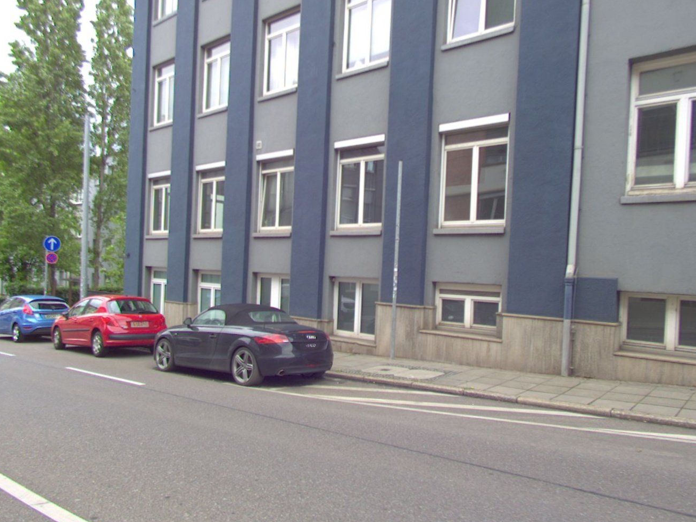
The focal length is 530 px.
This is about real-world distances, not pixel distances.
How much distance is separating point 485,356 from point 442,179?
373cm

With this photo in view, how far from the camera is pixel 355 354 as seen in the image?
12280 mm

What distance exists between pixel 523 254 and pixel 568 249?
79 centimetres

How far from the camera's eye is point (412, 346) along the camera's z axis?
1135cm

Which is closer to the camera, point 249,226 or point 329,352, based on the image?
point 329,352

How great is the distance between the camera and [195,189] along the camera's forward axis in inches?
675

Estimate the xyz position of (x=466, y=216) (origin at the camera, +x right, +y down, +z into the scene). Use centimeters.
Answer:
(292, -106, 1323)

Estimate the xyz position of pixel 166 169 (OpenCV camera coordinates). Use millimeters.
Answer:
(-6236, -3069, 18190)

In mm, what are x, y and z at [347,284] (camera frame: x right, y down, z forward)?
(-11, 616, 13899)

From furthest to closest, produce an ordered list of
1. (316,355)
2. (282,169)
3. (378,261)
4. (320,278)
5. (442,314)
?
(282,169) > (320,278) > (378,261) > (442,314) > (316,355)

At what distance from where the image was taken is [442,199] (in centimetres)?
1140

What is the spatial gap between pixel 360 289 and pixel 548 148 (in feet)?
17.4

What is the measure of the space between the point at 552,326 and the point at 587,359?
0.76 metres

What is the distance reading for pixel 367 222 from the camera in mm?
13083

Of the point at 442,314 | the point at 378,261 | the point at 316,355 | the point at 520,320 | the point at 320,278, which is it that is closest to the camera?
the point at 316,355

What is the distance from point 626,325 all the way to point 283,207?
356 inches

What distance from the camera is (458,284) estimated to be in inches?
437

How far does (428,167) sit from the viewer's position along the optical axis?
11417 mm

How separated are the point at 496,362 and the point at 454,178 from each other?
4.58 m

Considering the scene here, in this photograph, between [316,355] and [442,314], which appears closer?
[316,355]

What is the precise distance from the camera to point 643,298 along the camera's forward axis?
9.06 m

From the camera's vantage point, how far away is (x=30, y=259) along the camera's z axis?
106 feet

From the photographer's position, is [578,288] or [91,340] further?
[91,340]
